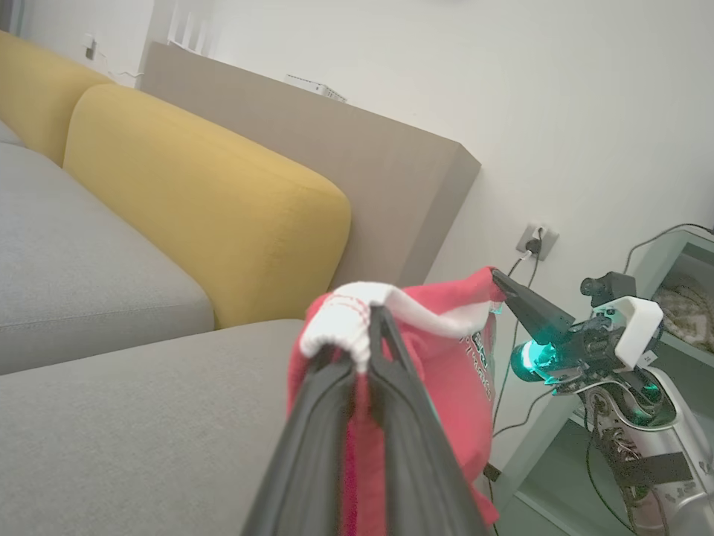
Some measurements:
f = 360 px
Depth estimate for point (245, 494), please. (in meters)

Approximately 0.37 m.

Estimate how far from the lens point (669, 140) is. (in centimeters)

Approximately 88 cm.

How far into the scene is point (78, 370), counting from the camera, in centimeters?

Approximately 45 cm.

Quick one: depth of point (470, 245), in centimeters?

Approximately 113 cm.

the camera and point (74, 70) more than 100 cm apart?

Yep.

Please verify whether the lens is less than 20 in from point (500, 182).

Nope.

